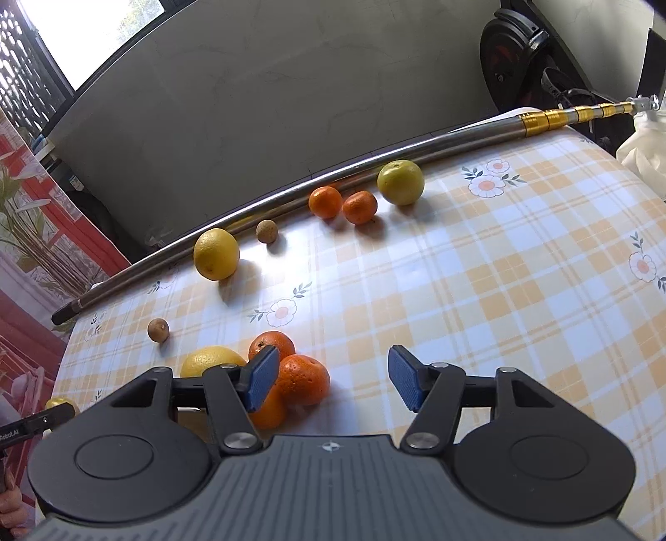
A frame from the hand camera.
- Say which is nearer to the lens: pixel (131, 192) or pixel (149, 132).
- pixel (149, 132)
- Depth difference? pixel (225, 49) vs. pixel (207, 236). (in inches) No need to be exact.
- 24 inches
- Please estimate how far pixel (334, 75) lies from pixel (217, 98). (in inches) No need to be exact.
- 20 inches
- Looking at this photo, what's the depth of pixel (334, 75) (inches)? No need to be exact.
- 43 inches
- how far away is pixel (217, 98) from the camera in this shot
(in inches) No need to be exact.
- 43 inches
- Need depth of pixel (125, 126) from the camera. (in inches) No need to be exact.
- 43 inches
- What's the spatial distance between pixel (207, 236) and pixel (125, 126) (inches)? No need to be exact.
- 51 inches
